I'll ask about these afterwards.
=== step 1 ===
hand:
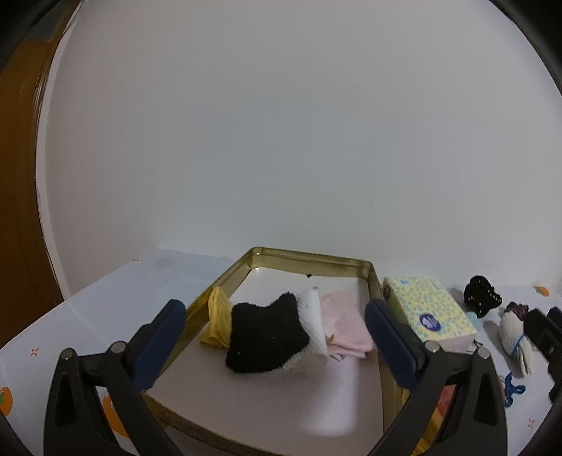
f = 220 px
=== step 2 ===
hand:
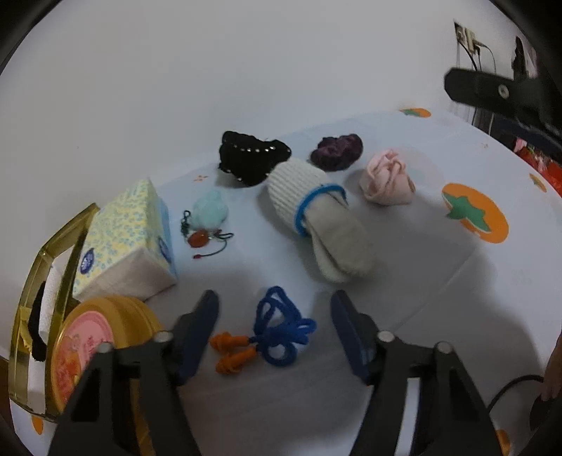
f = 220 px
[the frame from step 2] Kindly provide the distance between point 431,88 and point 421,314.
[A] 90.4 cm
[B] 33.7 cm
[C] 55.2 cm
C

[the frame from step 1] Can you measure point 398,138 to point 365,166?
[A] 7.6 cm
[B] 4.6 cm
A

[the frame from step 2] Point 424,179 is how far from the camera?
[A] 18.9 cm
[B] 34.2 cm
A

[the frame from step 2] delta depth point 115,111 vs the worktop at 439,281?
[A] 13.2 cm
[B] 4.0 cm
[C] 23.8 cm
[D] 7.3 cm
D

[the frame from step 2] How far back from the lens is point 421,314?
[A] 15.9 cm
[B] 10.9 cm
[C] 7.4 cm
B

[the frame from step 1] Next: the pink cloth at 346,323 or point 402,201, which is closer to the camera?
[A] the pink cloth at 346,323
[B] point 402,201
A

